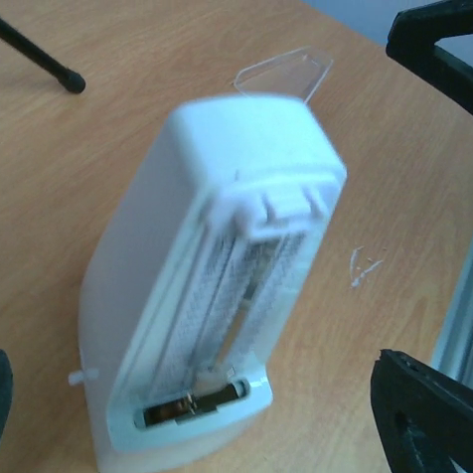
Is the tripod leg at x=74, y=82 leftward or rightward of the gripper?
Going by the photo, left.
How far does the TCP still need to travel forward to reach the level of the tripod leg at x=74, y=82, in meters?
I'd say 0.304 m.
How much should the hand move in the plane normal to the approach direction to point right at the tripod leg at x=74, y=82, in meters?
You'd move 0.110 m left and 0.042 m up.
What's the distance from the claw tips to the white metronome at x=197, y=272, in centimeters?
The white metronome at x=197, y=272 is 2.4 cm away.
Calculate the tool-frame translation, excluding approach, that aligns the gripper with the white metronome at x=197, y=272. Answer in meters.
You'd move 0.001 m right and 0.021 m up.
